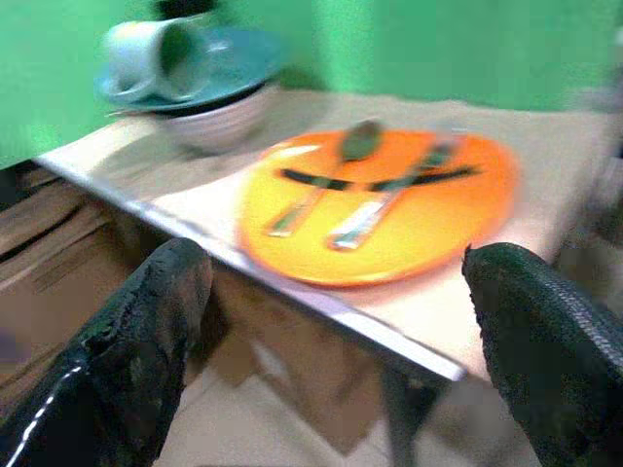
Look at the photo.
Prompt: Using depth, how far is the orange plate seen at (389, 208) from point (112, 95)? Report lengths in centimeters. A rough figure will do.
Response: 29

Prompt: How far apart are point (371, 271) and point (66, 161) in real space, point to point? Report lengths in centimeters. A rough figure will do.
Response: 51

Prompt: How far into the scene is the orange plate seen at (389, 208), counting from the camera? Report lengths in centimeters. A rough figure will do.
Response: 31

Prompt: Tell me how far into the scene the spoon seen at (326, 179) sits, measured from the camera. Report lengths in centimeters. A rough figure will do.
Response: 36

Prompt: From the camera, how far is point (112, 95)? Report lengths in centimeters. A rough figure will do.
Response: 39

